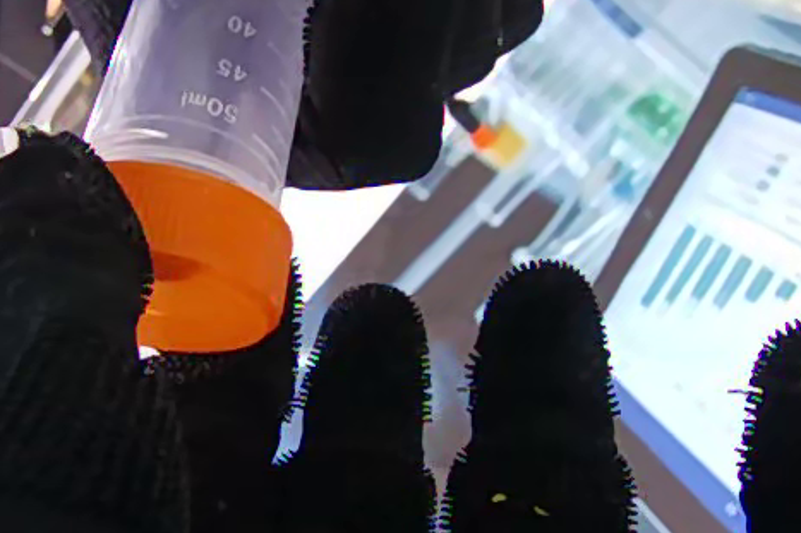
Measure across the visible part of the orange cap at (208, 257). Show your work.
True span ≈ 2.6 cm
Endpoints: (195, 172), (224, 351)
Apparent span = √((224 − 195)² + (351 − 172)²) = 181 px
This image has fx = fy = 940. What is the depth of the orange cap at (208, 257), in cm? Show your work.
Distance from the camera = focal length × true span / apparent span = 940 × 2.6 / 181 = 13.5 cm
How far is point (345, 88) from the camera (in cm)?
15.6
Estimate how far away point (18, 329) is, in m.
0.083
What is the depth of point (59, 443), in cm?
7.6
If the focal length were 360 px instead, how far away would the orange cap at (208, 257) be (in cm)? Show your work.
Distance from the camera = focal length × true span / apparent span = 360 × 2.6 / 181 = 5.2 cm
